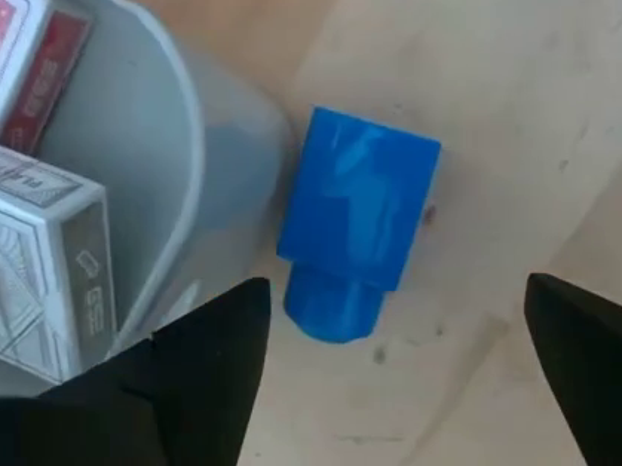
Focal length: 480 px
What's the horizontal offset of the blue brick from the tool tip in this view?
left 0.8 cm
Along the gripper's forward direction, how far do the fingertips have left to the blue brick?
0.7 cm
